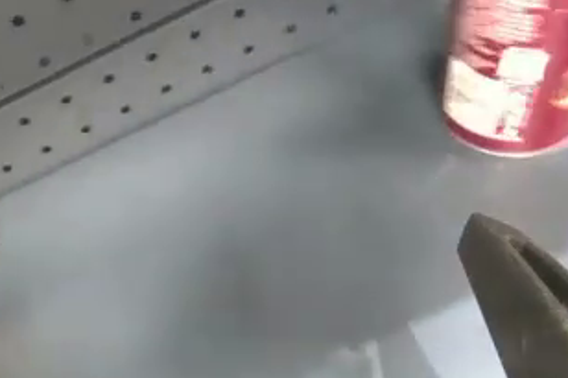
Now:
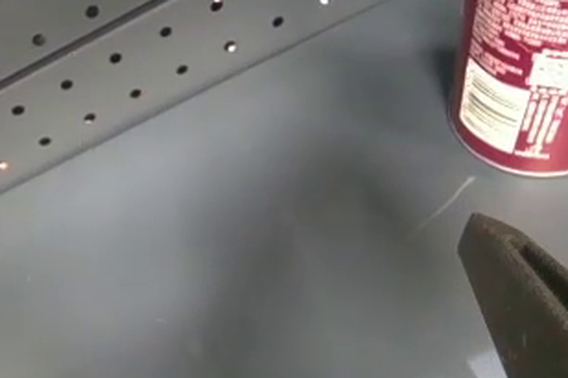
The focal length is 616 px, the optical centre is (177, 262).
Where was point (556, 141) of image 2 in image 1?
[526, 125]
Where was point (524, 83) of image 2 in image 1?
[499, 77]
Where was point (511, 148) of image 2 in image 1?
[490, 132]
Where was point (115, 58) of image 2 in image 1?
[151, 56]
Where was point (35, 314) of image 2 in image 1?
[78, 277]
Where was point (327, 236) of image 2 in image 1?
[334, 209]
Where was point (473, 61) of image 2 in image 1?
[455, 58]
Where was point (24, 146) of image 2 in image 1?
[68, 133]
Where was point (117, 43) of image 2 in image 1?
[153, 43]
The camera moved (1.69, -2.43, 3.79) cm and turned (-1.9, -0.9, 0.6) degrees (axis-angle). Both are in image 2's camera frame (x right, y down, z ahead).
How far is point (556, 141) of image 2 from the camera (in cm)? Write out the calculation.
Match in image 1: (526, 125)
Lens distortion: small
Without the rotation = (526, 125) rotated by (1.9, 0.9, -0.6) degrees = (540, 98)
Disparity in y = 98 − 141 = -43 px
Pixels from centre = 98 − 262 = -164 px
Depth = (focal length × move down − pixels from centre × move ahead) ÷ disparity = (616 × (-2.43) − (-164) × 3.79) ÷ (-43) = (-1496.88 − (-621.56)) ÷ (-43) = -875.32 ÷ (-43) = 20.4 cm
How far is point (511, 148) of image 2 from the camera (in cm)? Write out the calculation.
Match in image 1: (490, 132)
Lens distortion: small
Without the rotation = (490, 132) rotated by (1.9, 0.9, -0.6) degrees = (503, 106)
Disparity in y = 106 − 148 = -42 px
Pixels from centre = 106 − 262 = -156 px
Depth = (focal length × move down − pixels from centre × move ahead) ÷ disparity = (616 × (-2.43) − (-156) × 3.79) ÷ (-42) = (-1496.88 − (-591.24)) ÷ (-42) = -905.64 ÷ (-42) = 21.6 cm
